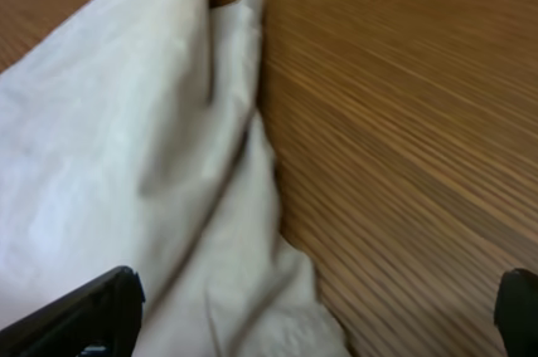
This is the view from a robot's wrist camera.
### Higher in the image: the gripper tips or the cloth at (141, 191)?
the cloth at (141, 191)

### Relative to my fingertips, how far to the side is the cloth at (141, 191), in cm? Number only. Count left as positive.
9

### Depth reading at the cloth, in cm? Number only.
20

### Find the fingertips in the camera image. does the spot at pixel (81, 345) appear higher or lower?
lower

